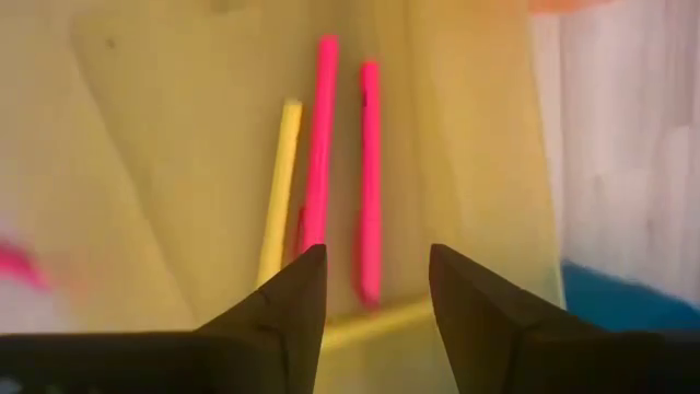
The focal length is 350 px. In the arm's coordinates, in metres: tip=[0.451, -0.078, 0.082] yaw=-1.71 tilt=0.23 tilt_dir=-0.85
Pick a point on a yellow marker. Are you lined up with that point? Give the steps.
Yellow marker: pixel (273, 241)
Where the gripper would land: (342, 202)
Offset right in the image ≈ -0.037 m
Offset up in the image ≈ -0.018 m
Image right, in the arm's axes = (cos(yaw), sin(yaw)) = (cos(-1.71), sin(-1.71)) = (-0.139, -0.990)
Image up, in the arm's axes = (-sin(yaw), cos(yaw)) = (0.990, -0.139)
Move = offset right * image right + offset up * image up = -0.037 * (-0.139, -0.990) + (-0.018) * (0.990, -0.139) = (-0.013, 0.039) m
Target = tip + move = (0.451, -0.078) + (-0.013, 0.039) = (0.438, -0.039) m
Distance to move = sqrt((-0.013)^2 + 0.039^2) = 0.041 m
Lined up (within 0.02 m)? 0.041 >= 0.02, so no
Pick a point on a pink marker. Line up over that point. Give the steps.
Pink marker: pixel (370, 211)
Where the gripper would land: (342, 202)
Offset right in the image ≈ 0.015 m
Offset up in the image ≈ -0.005 m
Image right, in the arm's axes = (cos(yaw), sin(yaw)) = (cos(-1.71), sin(-1.71)) = (-0.139, -0.990)
Image up, in the arm's axes = (-sin(yaw), cos(yaw)) = (0.990, -0.139)
Move = offset right * image right + offset up * image up = 0.015 * (-0.139, -0.990) + (-0.005) * (0.990, -0.139) = (-0.007, -0.014) m
Target = tip + move = (0.451, -0.078) + (-0.007, -0.014) = (0.444, -0.092) m
Distance to move = sqrt((-0.007)^2 + (-0.014)^2) = 0.016 m
Lined up before the move (within 0.02 m)? 0.016 < 0.02, so yes
